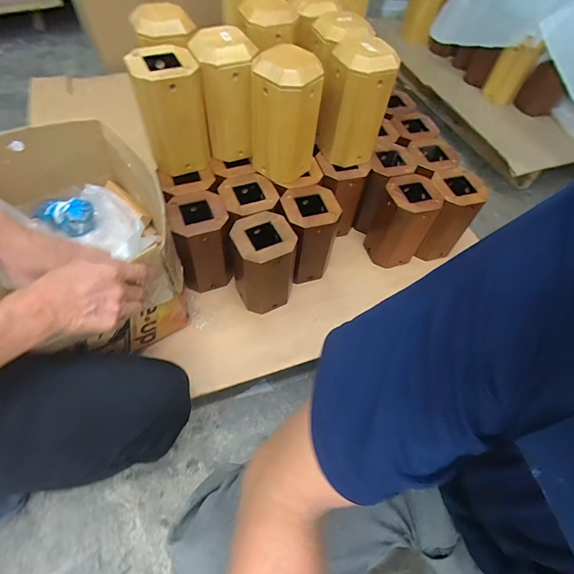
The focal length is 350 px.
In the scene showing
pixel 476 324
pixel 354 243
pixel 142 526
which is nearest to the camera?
pixel 476 324

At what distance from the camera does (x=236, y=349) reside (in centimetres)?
66.6

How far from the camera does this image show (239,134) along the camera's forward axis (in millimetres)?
626

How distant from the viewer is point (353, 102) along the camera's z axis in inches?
23.19

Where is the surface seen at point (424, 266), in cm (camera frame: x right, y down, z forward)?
(30.9, -4.7, 79.1)

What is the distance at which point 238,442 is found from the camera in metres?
0.666

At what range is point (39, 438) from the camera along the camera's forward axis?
1.275 ft

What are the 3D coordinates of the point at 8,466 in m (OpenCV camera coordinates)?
(-0.307, 0.198, 0.387)

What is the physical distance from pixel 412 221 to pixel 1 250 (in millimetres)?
640

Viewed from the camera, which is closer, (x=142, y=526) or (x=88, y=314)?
(x=88, y=314)

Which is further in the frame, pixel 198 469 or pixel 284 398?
pixel 284 398

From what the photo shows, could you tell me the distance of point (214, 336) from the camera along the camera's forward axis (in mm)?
673

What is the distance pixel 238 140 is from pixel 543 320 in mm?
598

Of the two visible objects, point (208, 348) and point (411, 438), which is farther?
point (208, 348)

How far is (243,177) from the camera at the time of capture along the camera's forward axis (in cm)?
65.9

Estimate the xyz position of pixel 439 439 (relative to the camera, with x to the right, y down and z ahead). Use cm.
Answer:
(7.7, 7.7, 17.7)

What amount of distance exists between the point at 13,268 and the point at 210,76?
398 millimetres

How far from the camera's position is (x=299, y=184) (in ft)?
2.144

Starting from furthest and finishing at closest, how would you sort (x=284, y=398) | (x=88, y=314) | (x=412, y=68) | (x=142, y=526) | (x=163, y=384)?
(x=412, y=68) → (x=284, y=398) → (x=142, y=526) → (x=163, y=384) → (x=88, y=314)

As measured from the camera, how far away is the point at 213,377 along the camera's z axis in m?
0.632

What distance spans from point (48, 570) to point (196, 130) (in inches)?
29.02

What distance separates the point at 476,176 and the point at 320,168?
27.29 inches

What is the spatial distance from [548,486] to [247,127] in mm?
610
